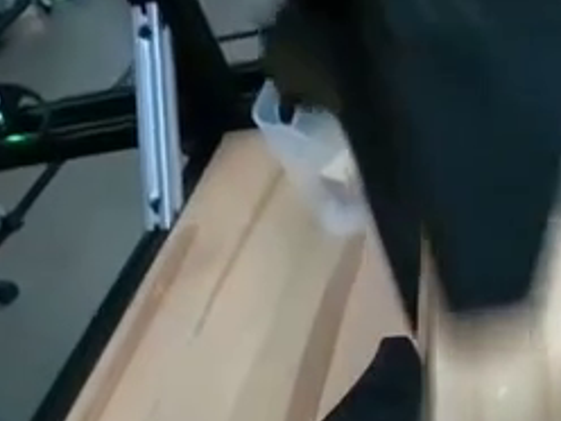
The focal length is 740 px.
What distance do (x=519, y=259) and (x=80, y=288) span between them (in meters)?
2.275

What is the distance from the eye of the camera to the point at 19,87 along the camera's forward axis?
2.309 feet

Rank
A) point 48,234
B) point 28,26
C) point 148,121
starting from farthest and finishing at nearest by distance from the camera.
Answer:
point 28,26, point 48,234, point 148,121

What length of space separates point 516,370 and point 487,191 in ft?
0.077

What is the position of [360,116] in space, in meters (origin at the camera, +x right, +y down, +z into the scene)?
(0.016, -0.018, 0.144)

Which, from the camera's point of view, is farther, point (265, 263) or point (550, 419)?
point (265, 263)

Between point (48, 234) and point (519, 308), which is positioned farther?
point (48, 234)

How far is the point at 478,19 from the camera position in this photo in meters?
0.093

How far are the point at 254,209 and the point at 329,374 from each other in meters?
0.164

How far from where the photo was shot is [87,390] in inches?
15.99

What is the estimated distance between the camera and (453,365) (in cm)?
9.1

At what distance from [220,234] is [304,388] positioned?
15.5cm

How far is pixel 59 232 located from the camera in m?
2.605

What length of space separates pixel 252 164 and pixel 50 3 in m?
3.391

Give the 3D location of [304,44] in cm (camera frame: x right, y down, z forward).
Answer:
(0.5, -3.4, 15.2)

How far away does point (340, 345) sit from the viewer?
0.359 meters

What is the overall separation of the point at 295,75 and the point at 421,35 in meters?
0.071

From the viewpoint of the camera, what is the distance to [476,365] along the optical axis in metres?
0.090

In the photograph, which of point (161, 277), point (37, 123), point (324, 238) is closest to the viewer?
point (324, 238)

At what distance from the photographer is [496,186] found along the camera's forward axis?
9.2cm

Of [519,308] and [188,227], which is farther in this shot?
[188,227]

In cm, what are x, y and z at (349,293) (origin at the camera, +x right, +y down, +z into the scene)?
(3.8, 4.4, 38.7)

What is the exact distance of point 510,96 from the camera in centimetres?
9.2
